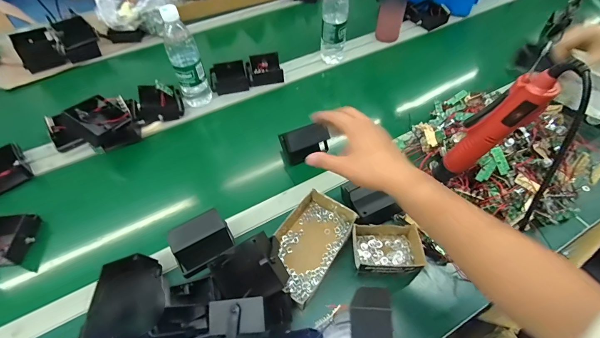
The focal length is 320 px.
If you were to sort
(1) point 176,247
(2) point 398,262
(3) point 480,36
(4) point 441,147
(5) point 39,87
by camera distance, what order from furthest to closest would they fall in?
(3) point 480,36 → (5) point 39,87 → (4) point 441,147 → (2) point 398,262 → (1) point 176,247

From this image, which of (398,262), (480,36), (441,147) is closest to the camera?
(398,262)

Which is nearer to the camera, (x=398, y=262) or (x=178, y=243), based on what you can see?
(x=178, y=243)

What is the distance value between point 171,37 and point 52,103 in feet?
1.790

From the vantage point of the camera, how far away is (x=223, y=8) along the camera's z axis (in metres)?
1.007

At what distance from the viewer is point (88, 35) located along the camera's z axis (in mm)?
885

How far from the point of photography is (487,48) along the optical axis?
38.86 inches

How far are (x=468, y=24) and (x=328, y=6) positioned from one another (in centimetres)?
52.8

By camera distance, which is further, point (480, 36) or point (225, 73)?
point (480, 36)

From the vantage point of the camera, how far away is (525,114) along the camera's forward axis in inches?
13.59

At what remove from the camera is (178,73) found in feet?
2.274

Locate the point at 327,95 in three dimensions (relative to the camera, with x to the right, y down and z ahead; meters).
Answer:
(0.082, -0.221, 0.953)

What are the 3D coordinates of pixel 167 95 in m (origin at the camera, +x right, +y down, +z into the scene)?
(-0.319, -0.176, 0.765)

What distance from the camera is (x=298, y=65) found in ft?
2.942

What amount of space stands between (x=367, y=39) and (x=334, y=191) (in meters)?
0.569

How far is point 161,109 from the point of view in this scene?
721 mm

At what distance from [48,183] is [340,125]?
641 mm

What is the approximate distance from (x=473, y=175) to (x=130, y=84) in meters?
0.989

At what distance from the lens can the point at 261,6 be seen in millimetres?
1062

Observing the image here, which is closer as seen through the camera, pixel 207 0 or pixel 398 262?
pixel 398 262

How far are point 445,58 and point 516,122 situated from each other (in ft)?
3.103

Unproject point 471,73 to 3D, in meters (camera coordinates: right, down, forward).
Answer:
(0.608, -0.337, 1.124)

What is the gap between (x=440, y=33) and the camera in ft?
3.709
